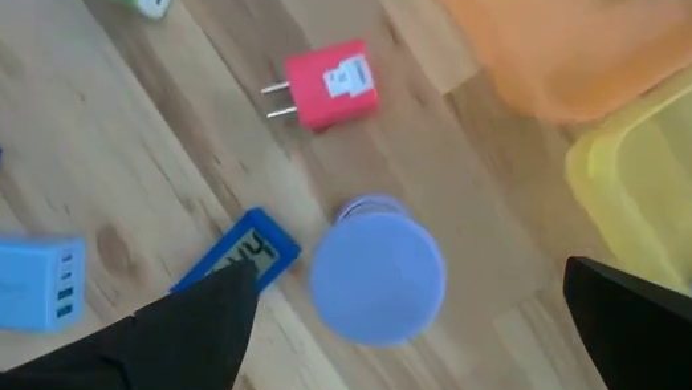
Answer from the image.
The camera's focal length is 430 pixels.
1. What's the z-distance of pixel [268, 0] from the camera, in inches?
It's 9.1 in away.
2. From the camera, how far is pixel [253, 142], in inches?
About 9.3 in.
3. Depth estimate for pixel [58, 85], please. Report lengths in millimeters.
Around 243 mm.
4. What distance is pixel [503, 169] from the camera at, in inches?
The depth is 9.0 in.
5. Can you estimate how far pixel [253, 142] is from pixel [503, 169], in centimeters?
13.6 cm or so.
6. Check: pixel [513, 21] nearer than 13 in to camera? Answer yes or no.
yes
